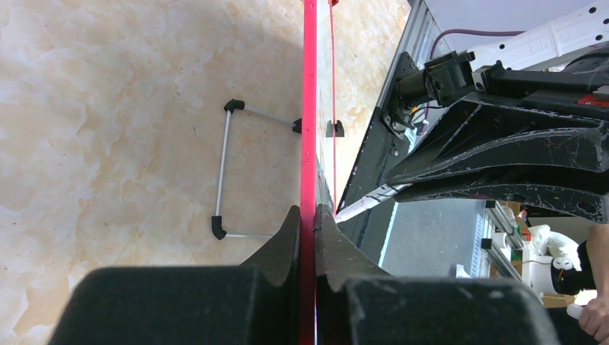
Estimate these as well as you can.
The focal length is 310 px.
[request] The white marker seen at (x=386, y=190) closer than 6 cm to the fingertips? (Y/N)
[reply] N
